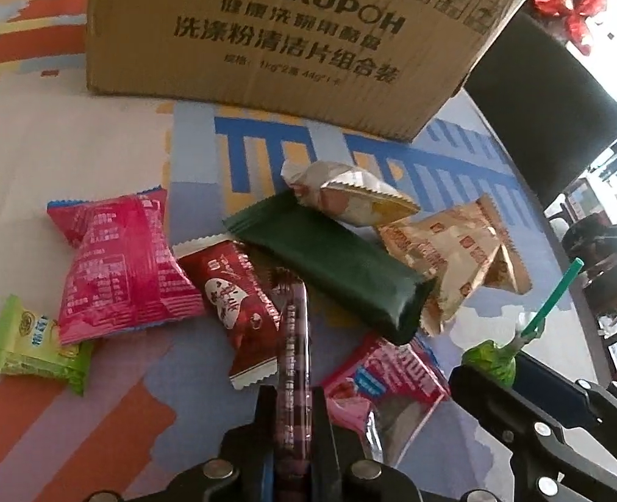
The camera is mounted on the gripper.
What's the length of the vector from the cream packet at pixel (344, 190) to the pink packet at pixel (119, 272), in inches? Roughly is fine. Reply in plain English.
Straight-line distance, the cream packet at pixel (344, 190) to the pink packet at pixel (119, 272): 4 inches.
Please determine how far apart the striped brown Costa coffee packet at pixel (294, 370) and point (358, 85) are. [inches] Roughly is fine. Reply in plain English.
The Euclidean distance from the striped brown Costa coffee packet at pixel (294, 370) to point (358, 85) measures 7 inches.
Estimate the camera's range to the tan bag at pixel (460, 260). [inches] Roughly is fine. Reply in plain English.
The tan bag at pixel (460, 260) lies at roughly 7 inches from the camera.
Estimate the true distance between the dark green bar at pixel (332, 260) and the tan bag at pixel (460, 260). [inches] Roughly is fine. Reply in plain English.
Between the dark green bar at pixel (332, 260) and the tan bag at pixel (460, 260), the distance is 3 inches.
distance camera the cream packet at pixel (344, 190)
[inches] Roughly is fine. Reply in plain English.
Seen from the camera, the cream packet at pixel (344, 190) lies at a depth of 6 inches.
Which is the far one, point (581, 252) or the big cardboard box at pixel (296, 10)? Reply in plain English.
From the camera's viewpoint, the farther of point (581, 252) and the big cardboard box at pixel (296, 10) is point (581, 252).
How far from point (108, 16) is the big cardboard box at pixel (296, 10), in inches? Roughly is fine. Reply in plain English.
Taking depth into account, the big cardboard box at pixel (296, 10) and point (108, 16) are 4 inches apart.
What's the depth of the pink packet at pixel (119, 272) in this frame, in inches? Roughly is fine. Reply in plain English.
The distance from the camera to the pink packet at pixel (119, 272) is 5 inches.
